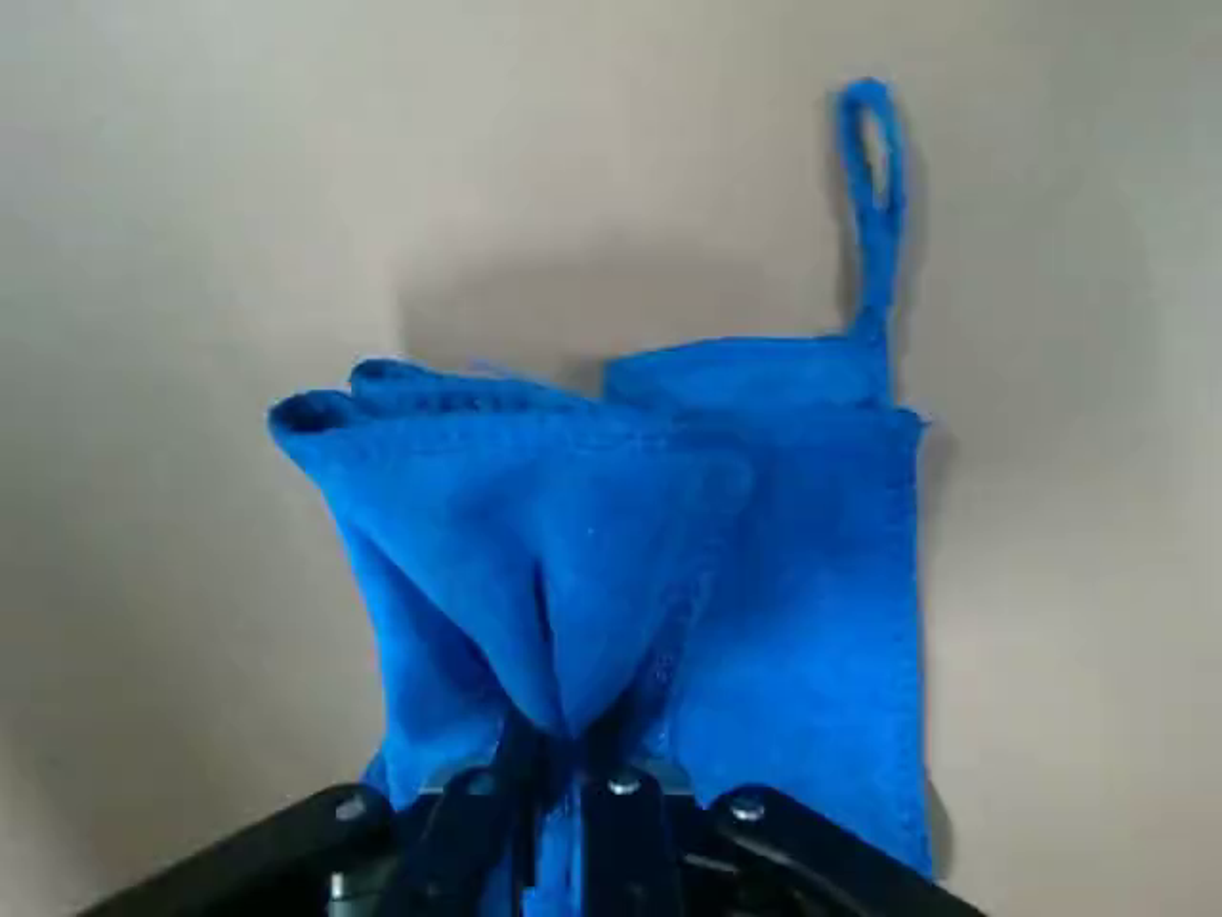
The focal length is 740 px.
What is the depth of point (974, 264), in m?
0.137
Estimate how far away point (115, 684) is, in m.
0.205
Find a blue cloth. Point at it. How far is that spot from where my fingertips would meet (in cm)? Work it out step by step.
Where the fingertips would meet: at (573, 720), depth ≈ 15.6 cm
Blue cloth: at (684, 545), depth ≈ 13.5 cm
Ahead = object depth - fingertip depth = 13.5 - 15.6 = -2.1 cm
Right of the fingertips ≈ 2.1 cm
Down from the fingertips ≈ -3.9 cm
Total distance = √(ahead² + right² + down²) = √((-2.1)² + 2.1² + (-3.9)²) = 4.9 cm
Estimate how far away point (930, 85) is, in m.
0.130
